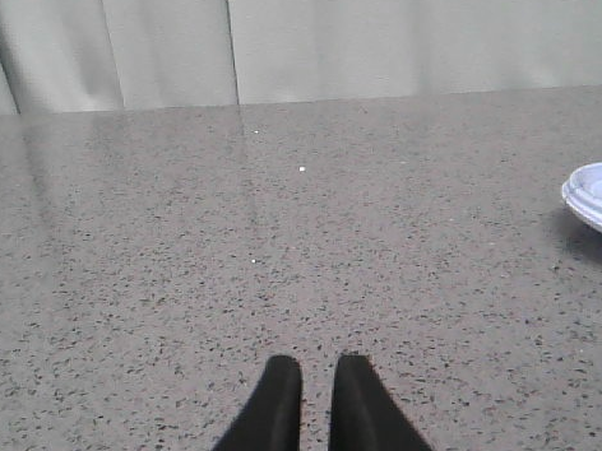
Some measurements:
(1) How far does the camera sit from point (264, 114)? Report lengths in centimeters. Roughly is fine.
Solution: 59
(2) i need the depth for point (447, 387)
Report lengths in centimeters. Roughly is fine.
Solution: 23
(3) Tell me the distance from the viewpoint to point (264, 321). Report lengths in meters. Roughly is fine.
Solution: 0.28
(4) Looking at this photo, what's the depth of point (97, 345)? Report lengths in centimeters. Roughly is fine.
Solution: 28
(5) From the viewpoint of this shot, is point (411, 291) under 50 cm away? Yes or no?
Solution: Yes.
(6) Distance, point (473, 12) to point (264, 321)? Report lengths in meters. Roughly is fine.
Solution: 0.42
